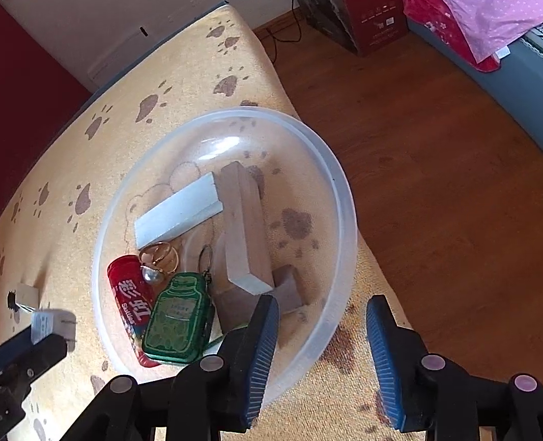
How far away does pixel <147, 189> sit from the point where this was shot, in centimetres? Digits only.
30.1
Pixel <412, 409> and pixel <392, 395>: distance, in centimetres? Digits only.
0.9
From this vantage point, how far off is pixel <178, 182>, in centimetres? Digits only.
28.3
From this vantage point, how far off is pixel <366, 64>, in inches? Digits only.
46.5
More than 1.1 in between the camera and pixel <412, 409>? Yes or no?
Yes
